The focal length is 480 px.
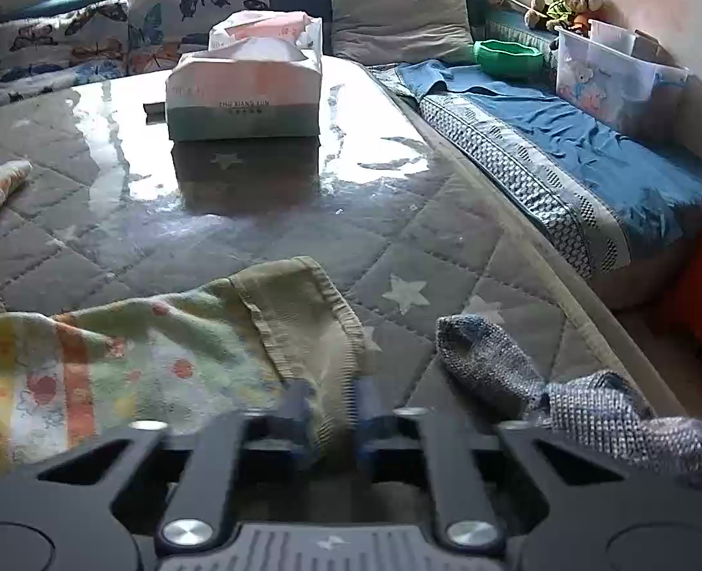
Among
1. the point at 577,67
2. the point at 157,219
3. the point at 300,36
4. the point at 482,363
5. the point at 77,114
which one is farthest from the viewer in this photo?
the point at 577,67

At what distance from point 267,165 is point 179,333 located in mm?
163

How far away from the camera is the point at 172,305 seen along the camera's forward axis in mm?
206

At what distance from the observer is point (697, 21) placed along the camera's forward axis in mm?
1063

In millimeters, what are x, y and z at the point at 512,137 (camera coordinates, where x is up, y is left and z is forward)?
(375, -416, 1155)

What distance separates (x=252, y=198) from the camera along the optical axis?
0.949ft

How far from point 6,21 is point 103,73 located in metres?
0.594

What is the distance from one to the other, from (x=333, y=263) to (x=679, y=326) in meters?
1.232

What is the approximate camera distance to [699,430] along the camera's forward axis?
10.5cm

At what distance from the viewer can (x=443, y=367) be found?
195 mm

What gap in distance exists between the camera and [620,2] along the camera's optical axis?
1.351 metres

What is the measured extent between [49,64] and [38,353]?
5.934ft

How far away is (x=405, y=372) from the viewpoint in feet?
0.629

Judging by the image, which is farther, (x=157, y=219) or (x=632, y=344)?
(x=157, y=219)

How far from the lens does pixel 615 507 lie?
56 mm

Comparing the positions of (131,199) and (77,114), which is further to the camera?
(77,114)

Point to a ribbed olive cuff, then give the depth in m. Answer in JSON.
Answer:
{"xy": [311, 319], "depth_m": 0.203}

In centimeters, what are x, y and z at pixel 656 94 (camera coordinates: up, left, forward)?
(55.7, -91.5, 115.2)
